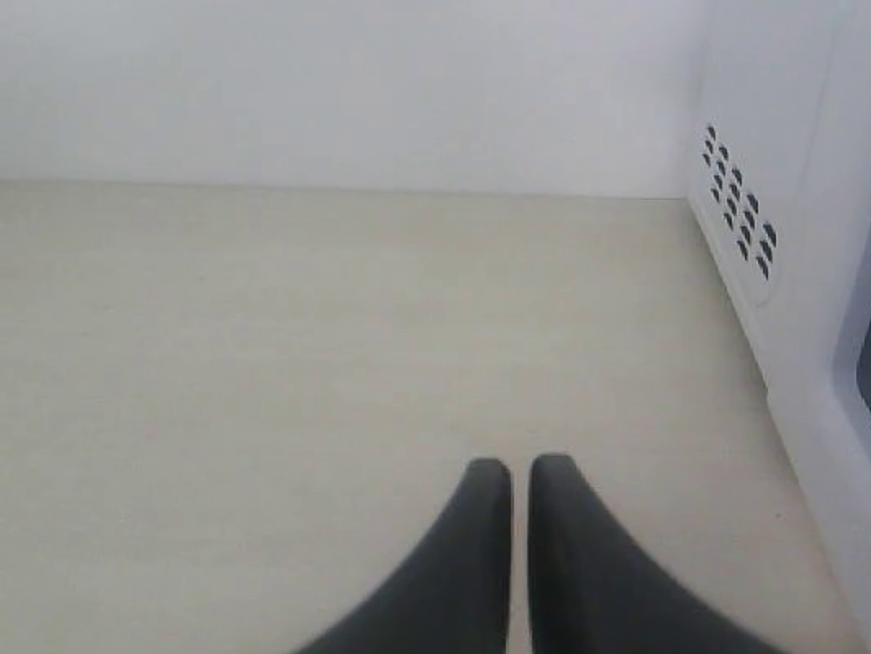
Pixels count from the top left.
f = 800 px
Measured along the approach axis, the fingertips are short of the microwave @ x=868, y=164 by 20.0 cm.
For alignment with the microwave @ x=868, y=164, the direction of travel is right.
